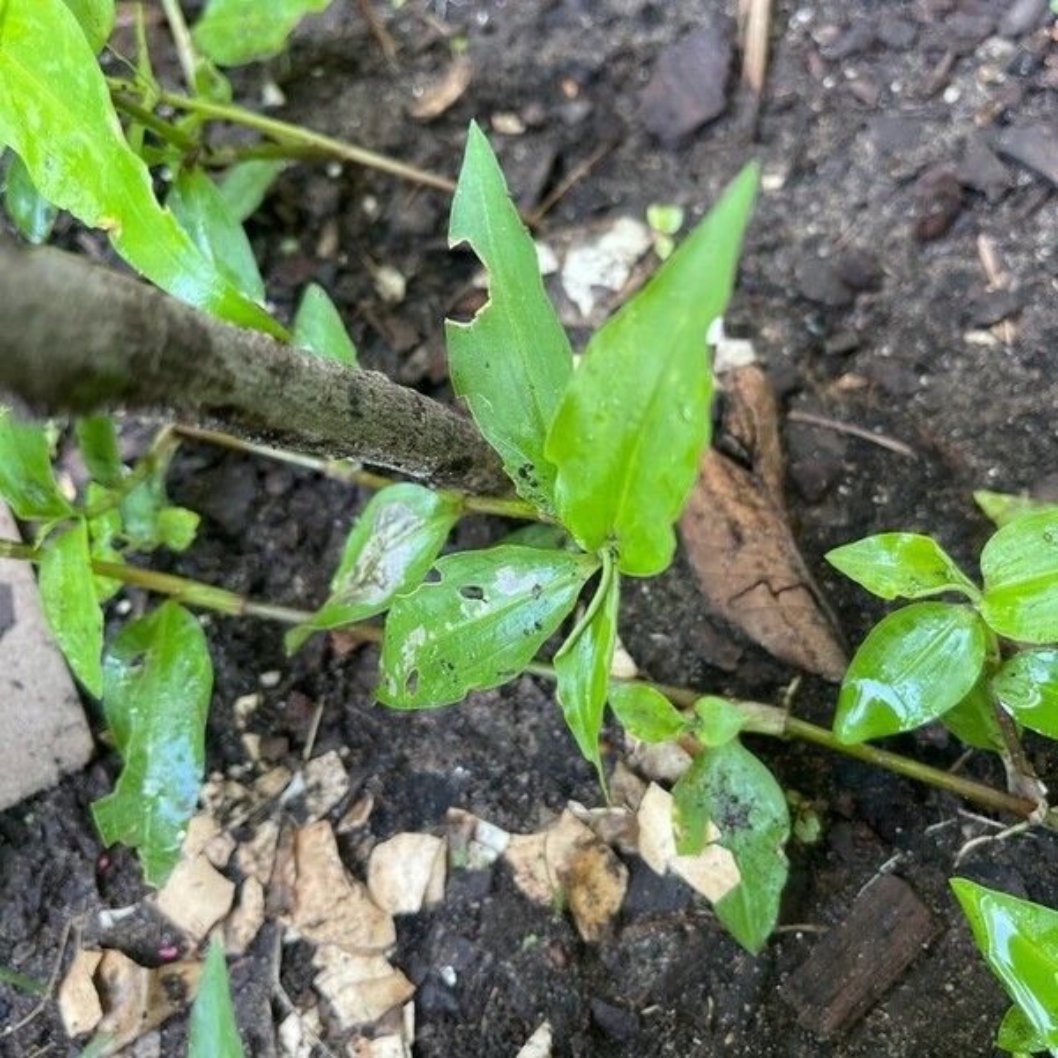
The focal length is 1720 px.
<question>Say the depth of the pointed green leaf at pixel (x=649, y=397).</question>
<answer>209 millimetres</answer>
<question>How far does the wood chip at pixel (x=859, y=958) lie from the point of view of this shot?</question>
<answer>273 millimetres</answer>
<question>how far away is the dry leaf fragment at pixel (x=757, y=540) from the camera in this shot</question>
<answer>291 millimetres</answer>
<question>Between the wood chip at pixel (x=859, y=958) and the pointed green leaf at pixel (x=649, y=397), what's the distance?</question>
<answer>113 millimetres</answer>
